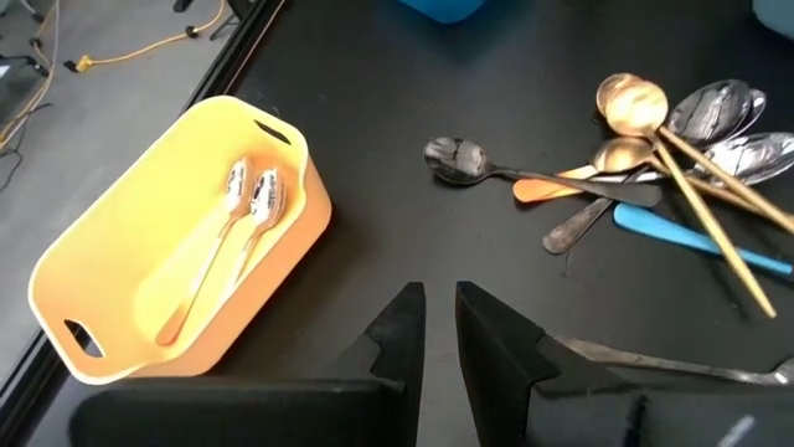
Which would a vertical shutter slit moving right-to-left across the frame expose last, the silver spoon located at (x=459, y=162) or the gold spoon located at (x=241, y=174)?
The gold spoon

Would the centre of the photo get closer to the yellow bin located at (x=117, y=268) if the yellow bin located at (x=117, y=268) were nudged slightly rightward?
Yes

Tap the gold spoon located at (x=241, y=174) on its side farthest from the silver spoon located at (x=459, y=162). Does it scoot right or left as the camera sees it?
Right

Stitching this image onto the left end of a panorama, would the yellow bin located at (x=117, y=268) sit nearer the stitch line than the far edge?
No

